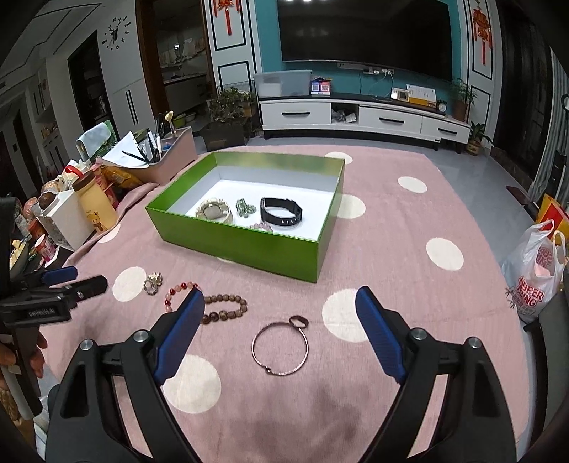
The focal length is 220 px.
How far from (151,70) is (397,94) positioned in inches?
107.28

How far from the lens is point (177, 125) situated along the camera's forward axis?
271.2 cm

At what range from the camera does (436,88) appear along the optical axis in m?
1.403

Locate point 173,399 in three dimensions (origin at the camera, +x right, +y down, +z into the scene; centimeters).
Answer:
(-11.7, 18.1, 16.2)

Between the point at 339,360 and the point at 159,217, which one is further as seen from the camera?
the point at 159,217

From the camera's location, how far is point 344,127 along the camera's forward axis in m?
1.684

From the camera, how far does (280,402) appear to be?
16.4 cm

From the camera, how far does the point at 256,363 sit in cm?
19.7

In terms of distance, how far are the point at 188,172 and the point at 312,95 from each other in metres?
1.637

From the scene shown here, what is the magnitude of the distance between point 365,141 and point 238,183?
1.681 m

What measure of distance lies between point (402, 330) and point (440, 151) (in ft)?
7.557

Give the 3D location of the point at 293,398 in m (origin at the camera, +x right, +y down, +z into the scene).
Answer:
(0.011, 0.162, 0.167)

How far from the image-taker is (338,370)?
7.22 inches

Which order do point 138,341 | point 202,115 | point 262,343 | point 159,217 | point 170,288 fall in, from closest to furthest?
point 138,341 → point 262,343 → point 170,288 → point 159,217 → point 202,115

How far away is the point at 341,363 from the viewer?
18.8cm

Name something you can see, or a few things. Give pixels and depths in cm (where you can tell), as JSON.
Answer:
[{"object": "thin metal bangle", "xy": [280, 347]}, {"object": "glossy green cardboard box", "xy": [248, 245], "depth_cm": 26.0}]

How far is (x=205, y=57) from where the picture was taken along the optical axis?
2.787 metres

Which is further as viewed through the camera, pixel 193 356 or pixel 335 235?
pixel 335 235
